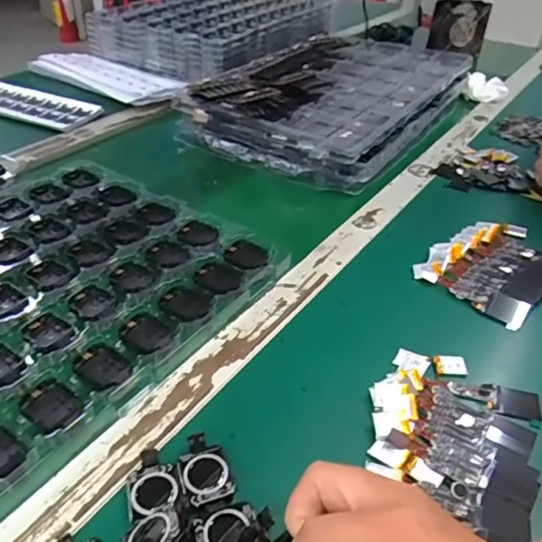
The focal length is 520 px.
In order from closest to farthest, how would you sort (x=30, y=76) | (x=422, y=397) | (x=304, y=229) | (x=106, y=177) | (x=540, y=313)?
(x=422, y=397) → (x=540, y=313) → (x=106, y=177) → (x=304, y=229) → (x=30, y=76)

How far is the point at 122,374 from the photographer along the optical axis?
40.7 centimetres

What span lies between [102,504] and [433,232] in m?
0.432

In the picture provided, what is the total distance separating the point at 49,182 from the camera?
25.21 inches

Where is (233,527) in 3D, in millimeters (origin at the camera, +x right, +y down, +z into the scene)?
(-23, 156, 318)

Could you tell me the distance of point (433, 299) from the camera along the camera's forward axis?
513 millimetres

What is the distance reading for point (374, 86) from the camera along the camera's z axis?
0.847m

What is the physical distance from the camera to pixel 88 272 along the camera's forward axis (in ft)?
1.658

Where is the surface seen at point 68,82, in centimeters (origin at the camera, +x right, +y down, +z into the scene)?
(-36.7, -34.3, 95.2)

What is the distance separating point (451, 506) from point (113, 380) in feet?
0.834

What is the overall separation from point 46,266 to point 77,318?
9.0cm

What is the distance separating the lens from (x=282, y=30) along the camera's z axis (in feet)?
3.723

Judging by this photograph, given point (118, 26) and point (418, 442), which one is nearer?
point (418, 442)

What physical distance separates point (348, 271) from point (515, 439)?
0.229m

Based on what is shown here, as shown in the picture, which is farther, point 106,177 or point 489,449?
point 106,177

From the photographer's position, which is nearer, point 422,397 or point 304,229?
point 422,397

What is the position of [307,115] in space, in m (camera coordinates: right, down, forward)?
(0.053, -0.228, 0.765)

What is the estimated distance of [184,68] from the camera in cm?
100.7

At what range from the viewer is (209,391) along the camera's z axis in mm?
410

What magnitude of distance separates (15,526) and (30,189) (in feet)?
1.364

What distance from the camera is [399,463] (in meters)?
0.357

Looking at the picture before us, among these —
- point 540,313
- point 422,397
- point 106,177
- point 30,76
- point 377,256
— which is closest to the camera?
point 422,397

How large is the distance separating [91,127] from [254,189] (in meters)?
0.279
